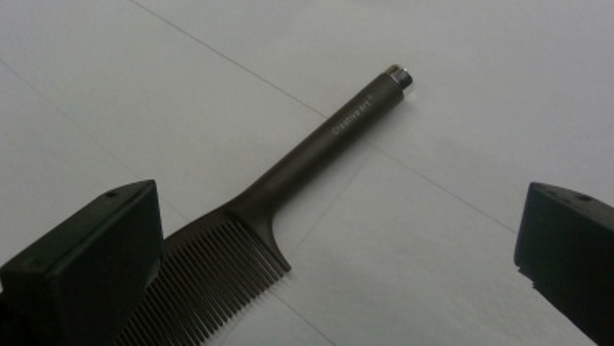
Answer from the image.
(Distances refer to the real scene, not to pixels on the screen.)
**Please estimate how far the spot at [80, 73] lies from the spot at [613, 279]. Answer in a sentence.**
The distance separating the spot at [80, 73] and the spot at [613, 279] is roughly 28.1 centimetres.

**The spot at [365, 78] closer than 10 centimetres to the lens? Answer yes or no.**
no

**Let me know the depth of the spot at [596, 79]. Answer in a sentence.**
The distance from the camera to the spot at [596, 79] is 20.2 centimetres.

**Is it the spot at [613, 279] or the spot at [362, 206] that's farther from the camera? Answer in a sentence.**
Of the spot at [613, 279] and the spot at [362, 206], the one sitting further away is the spot at [362, 206].

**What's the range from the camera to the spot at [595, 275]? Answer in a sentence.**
Seen from the camera, the spot at [595, 275] lies at a depth of 7.1 centimetres.

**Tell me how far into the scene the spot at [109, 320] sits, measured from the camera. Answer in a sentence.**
The spot at [109, 320] sits 6.8 centimetres from the camera.

